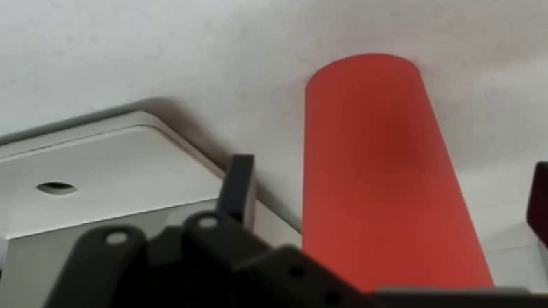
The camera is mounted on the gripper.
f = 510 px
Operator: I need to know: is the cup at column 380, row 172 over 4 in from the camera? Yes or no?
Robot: yes
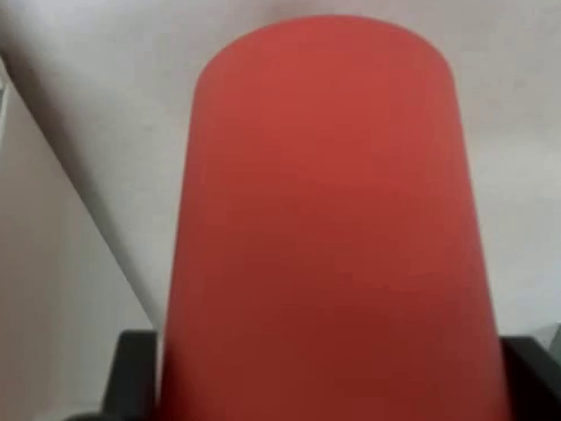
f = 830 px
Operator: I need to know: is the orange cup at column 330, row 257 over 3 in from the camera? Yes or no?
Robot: yes
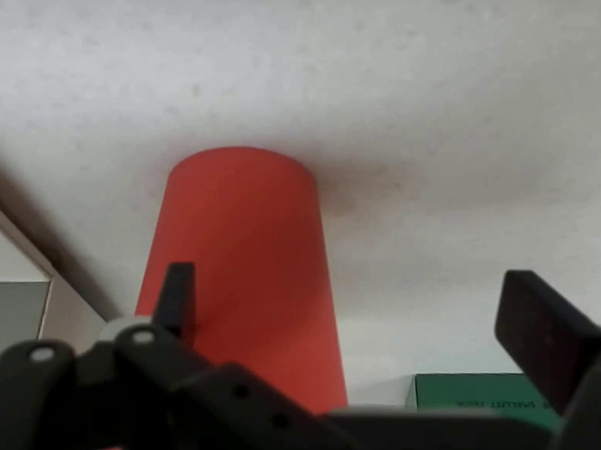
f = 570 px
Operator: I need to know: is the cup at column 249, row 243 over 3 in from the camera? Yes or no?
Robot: yes
